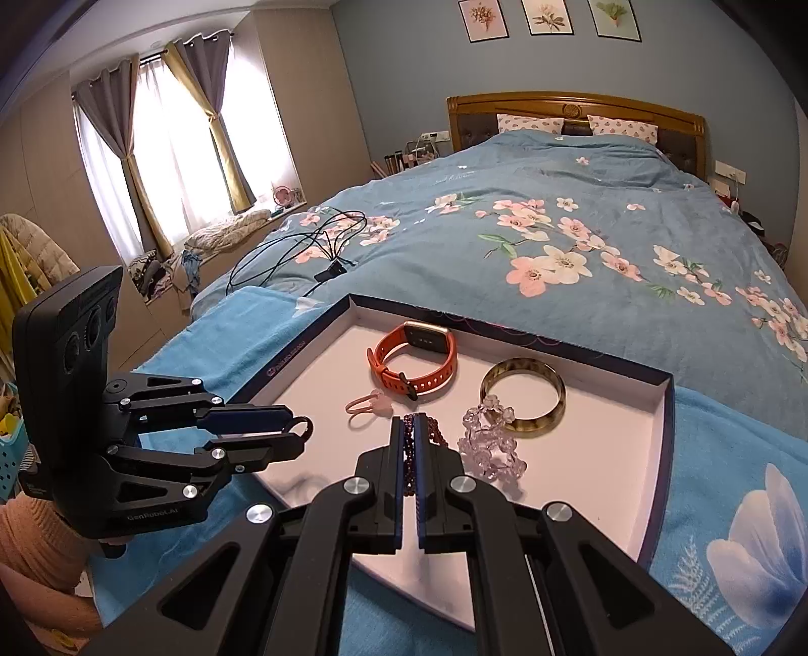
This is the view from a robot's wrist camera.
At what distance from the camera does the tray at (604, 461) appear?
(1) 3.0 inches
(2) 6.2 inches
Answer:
2
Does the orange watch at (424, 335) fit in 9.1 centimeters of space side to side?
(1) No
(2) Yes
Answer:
2
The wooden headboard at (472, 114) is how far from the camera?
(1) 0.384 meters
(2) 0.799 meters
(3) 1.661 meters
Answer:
3
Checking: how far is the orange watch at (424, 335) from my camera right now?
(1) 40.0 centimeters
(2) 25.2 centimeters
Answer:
2
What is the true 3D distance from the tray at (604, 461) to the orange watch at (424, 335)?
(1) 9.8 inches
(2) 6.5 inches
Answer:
2
